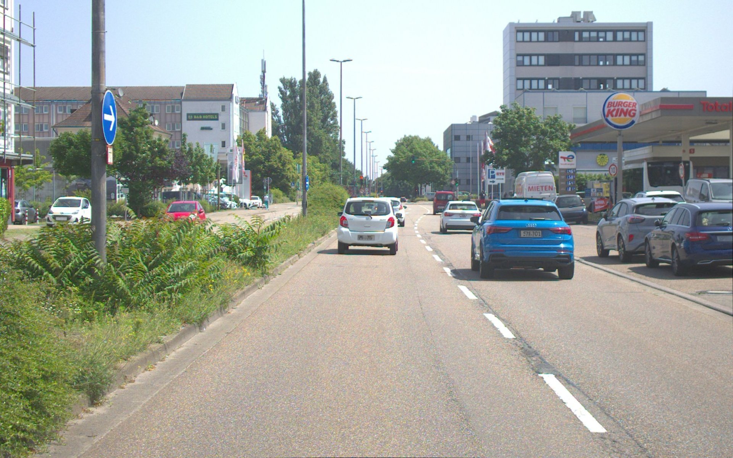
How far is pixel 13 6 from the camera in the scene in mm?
68433

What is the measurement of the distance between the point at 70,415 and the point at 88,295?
232 inches

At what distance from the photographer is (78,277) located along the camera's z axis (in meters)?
14.1

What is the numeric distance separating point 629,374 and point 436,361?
188 cm

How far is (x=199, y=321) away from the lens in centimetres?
1485

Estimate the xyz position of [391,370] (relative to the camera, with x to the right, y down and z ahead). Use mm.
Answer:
(255, 1344, 12111)

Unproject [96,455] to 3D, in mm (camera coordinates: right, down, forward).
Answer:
(-1616, 1390, 7912)

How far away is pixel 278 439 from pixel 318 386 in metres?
2.42

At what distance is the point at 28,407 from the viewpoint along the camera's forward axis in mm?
7401

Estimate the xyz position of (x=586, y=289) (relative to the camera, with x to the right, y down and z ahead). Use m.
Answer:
(3.98, 1.16, 23.40)

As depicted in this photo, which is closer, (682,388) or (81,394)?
(81,394)

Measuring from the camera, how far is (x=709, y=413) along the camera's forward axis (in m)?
9.99

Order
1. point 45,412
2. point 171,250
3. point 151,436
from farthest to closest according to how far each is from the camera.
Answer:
point 171,250
point 151,436
point 45,412

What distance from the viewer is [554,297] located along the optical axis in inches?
844

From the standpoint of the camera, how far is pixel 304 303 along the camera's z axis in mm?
19103

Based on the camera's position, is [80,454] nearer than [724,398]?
Yes

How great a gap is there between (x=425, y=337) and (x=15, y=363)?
8.55 m

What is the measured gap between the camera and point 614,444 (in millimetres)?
8639

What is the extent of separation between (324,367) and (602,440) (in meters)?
3.95

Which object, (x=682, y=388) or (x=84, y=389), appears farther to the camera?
(x=682, y=388)

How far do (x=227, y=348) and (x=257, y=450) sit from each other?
5.57 meters

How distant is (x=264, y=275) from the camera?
2251 cm

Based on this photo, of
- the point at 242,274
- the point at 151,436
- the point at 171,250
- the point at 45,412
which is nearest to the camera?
the point at 45,412
